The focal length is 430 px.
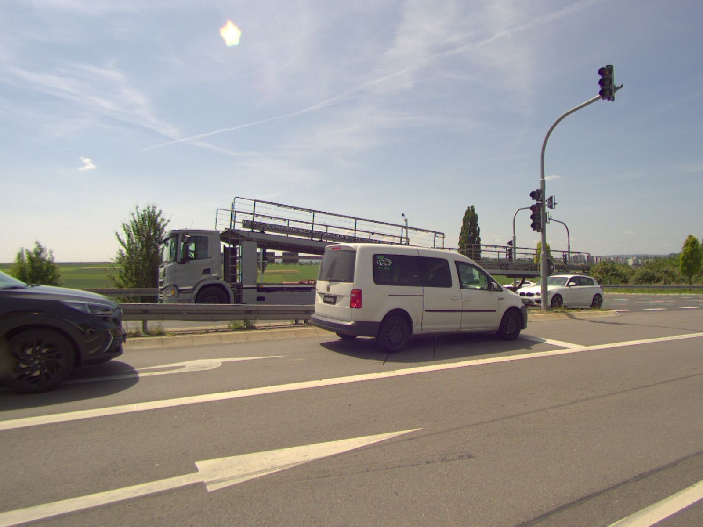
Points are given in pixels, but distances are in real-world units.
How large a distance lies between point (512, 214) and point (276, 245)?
16862 millimetres

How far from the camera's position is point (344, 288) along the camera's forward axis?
726cm

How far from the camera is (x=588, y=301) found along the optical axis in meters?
15.2

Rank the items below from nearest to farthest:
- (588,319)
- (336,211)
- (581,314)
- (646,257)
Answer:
(588,319) < (581,314) < (336,211) < (646,257)

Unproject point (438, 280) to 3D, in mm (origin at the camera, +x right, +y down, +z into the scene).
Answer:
(1603, 307, 8019)

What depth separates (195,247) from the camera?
13790mm

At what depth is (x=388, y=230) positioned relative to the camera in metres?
20.4

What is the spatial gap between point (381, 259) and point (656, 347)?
18.5 ft

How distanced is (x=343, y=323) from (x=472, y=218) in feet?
181

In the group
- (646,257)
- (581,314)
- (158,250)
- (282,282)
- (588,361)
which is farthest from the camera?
(646,257)

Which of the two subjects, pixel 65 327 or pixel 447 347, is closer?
pixel 65 327

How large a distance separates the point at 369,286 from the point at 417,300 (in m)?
1.03

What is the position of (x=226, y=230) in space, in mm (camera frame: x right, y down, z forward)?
(-4124, -1052, 14264)

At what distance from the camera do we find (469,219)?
193ft

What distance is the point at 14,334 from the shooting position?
4.74 m

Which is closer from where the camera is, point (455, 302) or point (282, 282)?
point (455, 302)

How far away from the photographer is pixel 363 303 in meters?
7.21

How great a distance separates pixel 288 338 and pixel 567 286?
45.0ft

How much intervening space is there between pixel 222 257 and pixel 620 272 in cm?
5988

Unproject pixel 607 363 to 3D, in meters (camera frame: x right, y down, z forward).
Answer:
(4.00, 1.50, 6.78)

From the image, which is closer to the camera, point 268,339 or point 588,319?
point 268,339

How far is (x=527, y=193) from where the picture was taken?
45.3 feet

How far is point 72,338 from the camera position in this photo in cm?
503
